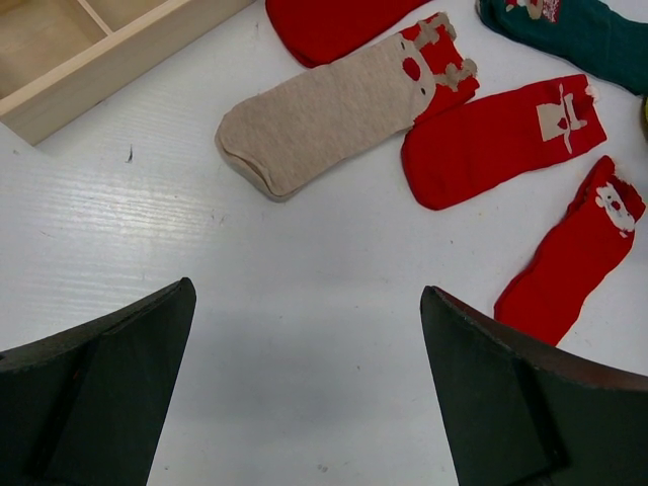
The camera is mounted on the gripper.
Operator: With the camera held level facing south, which way from centre lies the wooden tray at <122, 63>, east or west?
Robot: east
Operator: Would pulling the wooden tray at <122, 63> to the left bring it closer to the centre of the photo?
Robot: no
